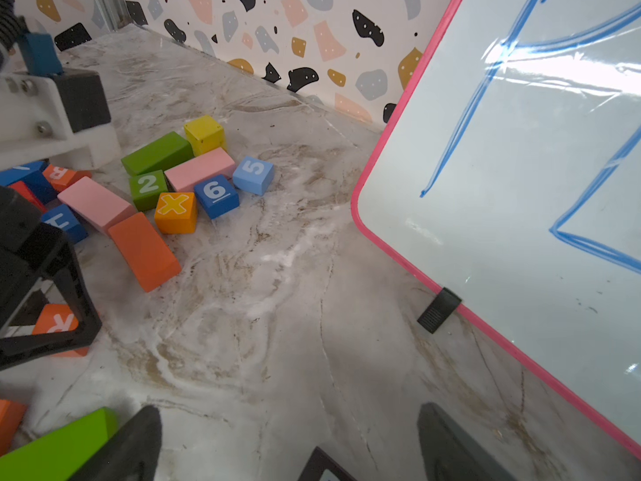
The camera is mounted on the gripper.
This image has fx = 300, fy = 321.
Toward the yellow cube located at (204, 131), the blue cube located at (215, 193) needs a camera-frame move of 1.8 centimeters to the left, 6.0 centimeters up and 2.6 centimeters forward.
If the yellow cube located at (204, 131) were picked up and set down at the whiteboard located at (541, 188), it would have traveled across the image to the right.
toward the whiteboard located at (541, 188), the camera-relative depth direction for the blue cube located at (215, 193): closer
